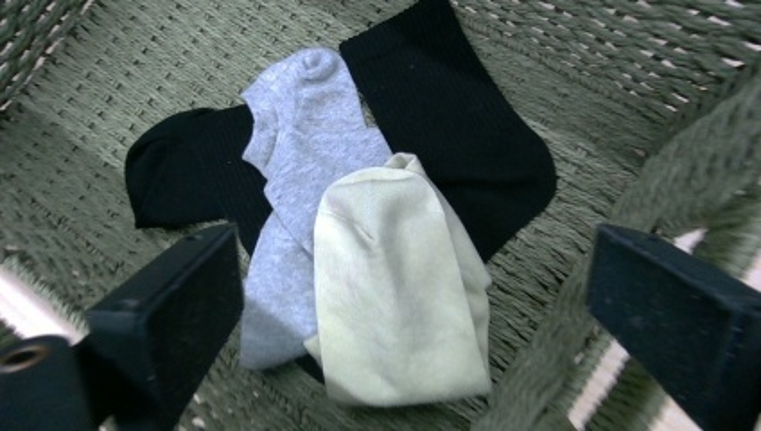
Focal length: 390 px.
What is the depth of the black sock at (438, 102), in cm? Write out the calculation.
Real size ≈ 14.7 cm
Opposite edges: (385, 24), (521, 224)
Size in pixels = √((521 − 385)² + (224 − 24)²) = 242 px
Depth = focal length × real size ÷ size in pixels = 390 × 14.7 ÷ 242 = 23.7 cm
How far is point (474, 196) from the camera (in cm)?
21.9
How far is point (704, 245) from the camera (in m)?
0.113
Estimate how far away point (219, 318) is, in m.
0.081
